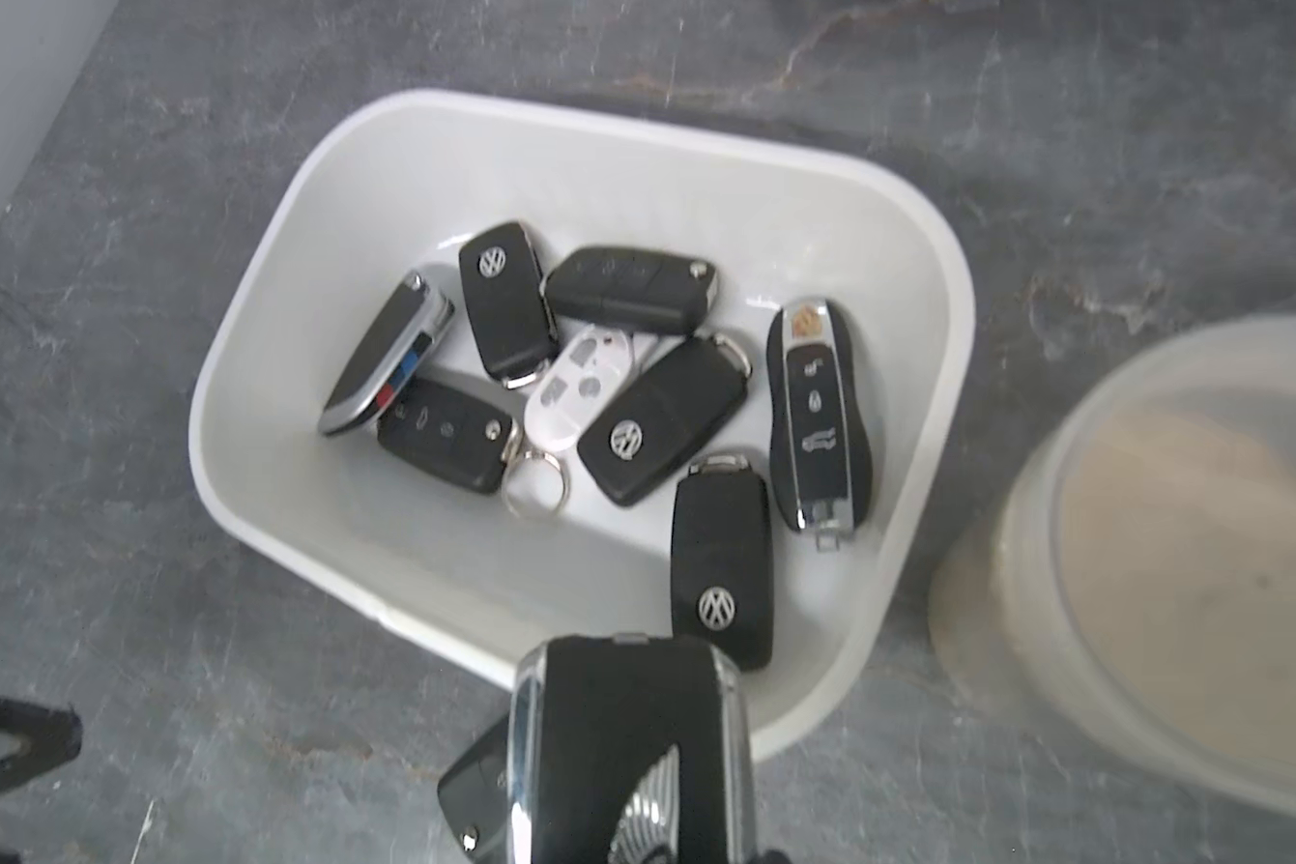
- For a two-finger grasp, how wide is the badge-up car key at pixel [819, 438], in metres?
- The badge-up car key at pixel [819, 438]: about 0.029 m.
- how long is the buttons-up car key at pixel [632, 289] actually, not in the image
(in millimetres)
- Around 67 mm, longest side.
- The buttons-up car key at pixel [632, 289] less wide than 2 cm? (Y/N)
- N
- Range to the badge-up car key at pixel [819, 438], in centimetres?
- About 21.4 cm.
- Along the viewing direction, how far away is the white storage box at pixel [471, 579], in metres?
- Around 0.264 m.
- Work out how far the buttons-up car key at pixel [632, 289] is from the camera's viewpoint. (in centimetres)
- 24.3 cm.
